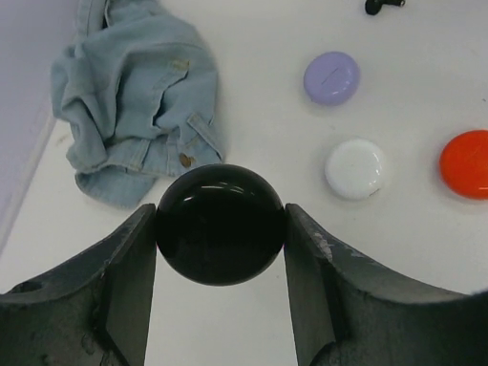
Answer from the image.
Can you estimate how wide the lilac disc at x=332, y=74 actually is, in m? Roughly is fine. about 0.05 m
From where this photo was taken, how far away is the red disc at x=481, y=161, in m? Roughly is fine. about 0.25 m
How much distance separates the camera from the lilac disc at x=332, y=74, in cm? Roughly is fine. about 32 cm
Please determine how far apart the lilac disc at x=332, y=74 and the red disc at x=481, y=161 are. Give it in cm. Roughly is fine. about 13 cm
